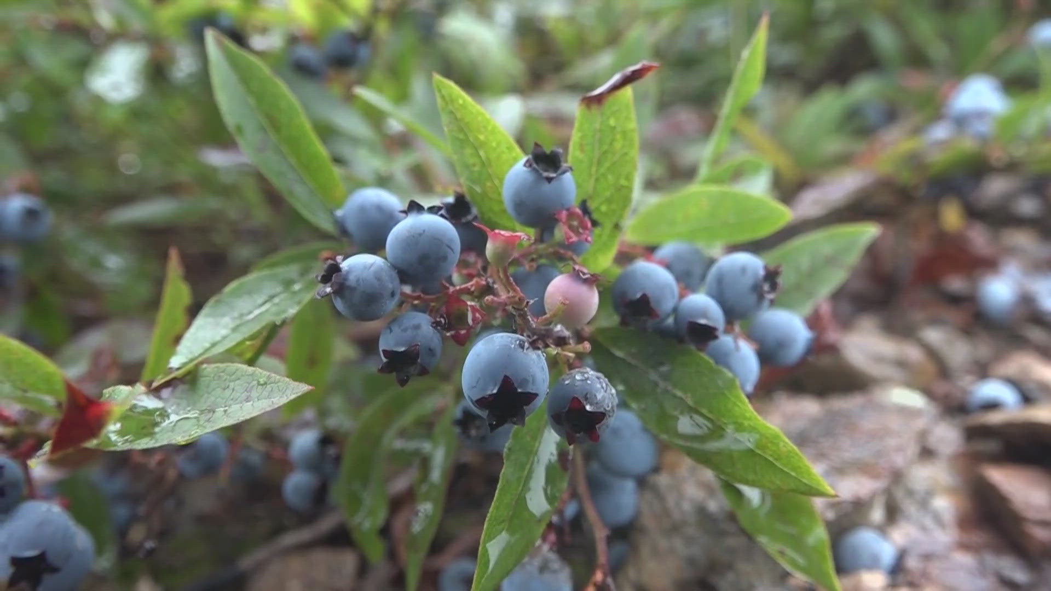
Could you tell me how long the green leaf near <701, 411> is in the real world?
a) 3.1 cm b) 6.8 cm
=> a
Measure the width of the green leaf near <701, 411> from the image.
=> 1.0 cm
